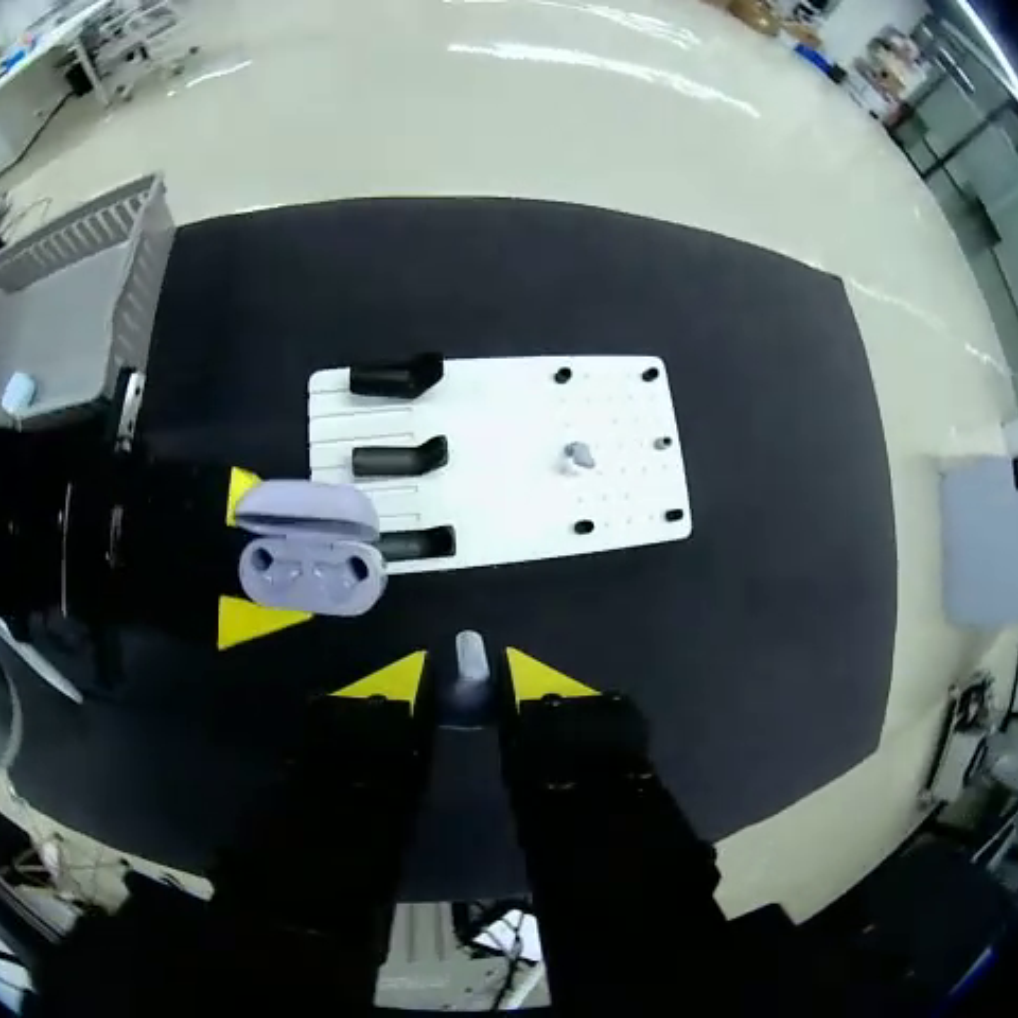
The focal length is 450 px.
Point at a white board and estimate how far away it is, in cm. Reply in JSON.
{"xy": [510, 493], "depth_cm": 33.0}
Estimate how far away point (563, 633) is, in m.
0.324
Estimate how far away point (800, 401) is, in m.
0.383
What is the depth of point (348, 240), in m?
0.346
